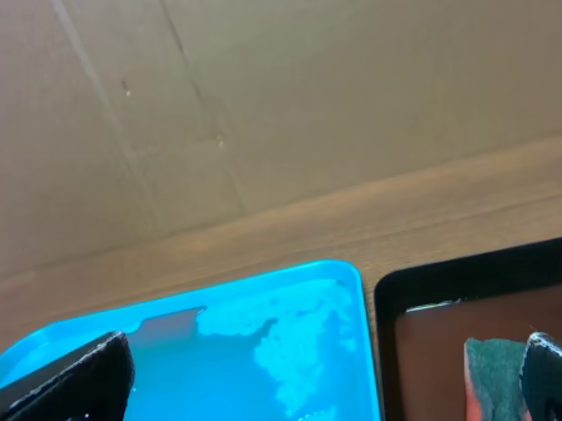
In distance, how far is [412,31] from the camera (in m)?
0.531

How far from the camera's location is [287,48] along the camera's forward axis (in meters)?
0.560

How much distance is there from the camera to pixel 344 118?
0.592 m

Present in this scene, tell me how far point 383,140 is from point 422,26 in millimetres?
165

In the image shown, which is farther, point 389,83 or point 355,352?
point 389,83

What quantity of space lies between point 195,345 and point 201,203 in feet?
0.998

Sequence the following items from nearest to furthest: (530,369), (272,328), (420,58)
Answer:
(530,369), (272,328), (420,58)

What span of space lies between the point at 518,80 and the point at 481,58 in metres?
0.066

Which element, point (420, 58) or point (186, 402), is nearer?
point (186, 402)

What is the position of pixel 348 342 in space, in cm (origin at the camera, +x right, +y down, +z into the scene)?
(5.7, 11.2, 34.1)

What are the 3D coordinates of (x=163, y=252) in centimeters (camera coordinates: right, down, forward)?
(-17.6, 6.4, 64.3)

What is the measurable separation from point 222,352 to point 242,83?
37.3 centimetres

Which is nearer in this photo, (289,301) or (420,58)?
(289,301)

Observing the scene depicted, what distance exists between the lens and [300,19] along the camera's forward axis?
0.542 meters

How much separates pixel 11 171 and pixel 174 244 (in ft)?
0.943

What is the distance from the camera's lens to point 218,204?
0.674 metres

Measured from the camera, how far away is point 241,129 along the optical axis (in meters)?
0.617

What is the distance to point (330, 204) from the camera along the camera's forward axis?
23.56 inches

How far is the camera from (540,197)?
43.3 cm

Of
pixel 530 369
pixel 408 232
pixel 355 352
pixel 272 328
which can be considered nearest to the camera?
pixel 530 369

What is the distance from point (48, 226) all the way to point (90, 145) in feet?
0.571

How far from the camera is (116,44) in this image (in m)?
0.585

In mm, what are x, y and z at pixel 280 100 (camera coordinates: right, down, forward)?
(1, -159, 592)
